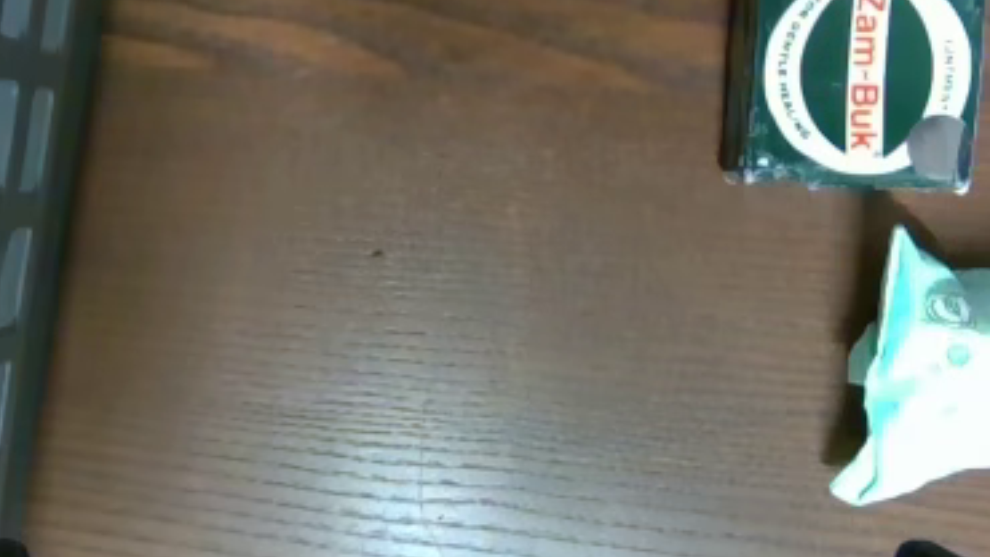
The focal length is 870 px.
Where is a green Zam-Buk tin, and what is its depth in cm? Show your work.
Position in the image: (857, 41)
Edge pixels: (732, 59), (981, 75)
Apparent span = sqrt((981 - 732)^2 + (75 - 59)^2) = 250 px
True span ≈ 6.5 cm
Distance = focal length * true span / apparent span = 870 * 6.5 / 250 = 22.6 cm
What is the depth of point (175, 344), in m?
0.278
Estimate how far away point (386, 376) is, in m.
0.274
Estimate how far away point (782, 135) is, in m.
0.235
